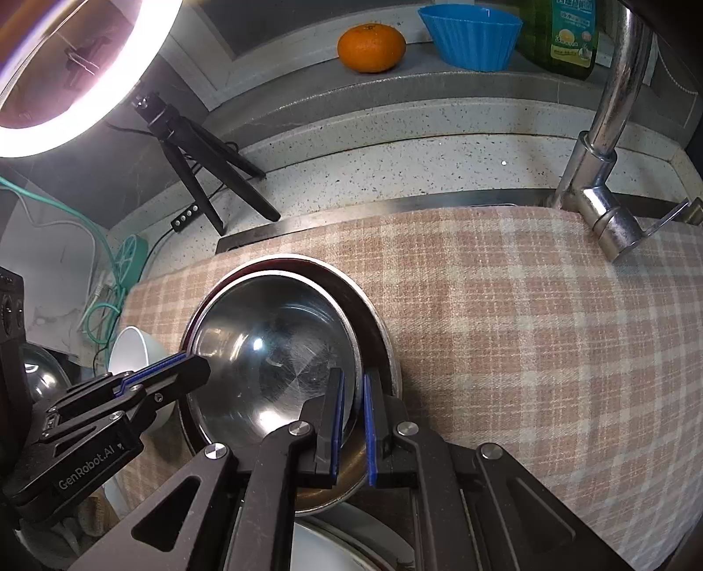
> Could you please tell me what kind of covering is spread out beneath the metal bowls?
The bowls are on a checked cloth in brown and beige tones.
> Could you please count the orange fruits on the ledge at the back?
There is one orange fruit on the ledge.
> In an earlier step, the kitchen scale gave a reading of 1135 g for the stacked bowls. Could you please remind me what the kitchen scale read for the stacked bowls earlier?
The kitchen scale read 1135 g for the stacked bowls.
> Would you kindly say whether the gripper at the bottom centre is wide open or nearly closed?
The gripper is nearly closed, with only a narrow gap between its jaws.
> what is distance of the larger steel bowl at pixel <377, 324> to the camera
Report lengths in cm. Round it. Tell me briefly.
Roughly 12 centimeters.
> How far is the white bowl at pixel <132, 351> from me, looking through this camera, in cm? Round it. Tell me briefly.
It's roughly 22 centimeters from the lens.
